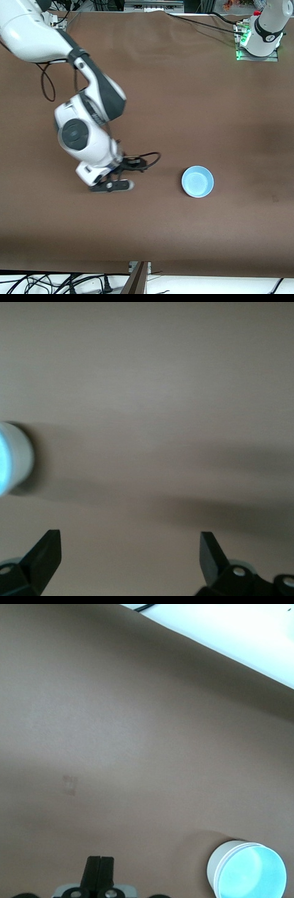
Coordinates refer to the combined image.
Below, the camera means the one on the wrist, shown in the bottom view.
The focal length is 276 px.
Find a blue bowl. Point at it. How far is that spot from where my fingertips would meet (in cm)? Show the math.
Where the fingertips would meet: pixel (99, 872), depth ≈ 16.4 cm
Blue bowl: pixel (251, 884), depth ≈ 47.2 cm
Forward = object depth - fingertip depth = 47.2 - 16.4 = 30.8 cm
Right of the fingertips ≈ 24.2 cm
Down from the fingertips ≈ 13.8 cm
Straight-line distance = √(forward² + right² + down²) = √(30.8² + 24.2² + 13.8²) = 41.5 cm
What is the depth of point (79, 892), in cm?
11.7
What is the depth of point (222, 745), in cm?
45.8
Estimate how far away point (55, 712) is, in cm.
40.5
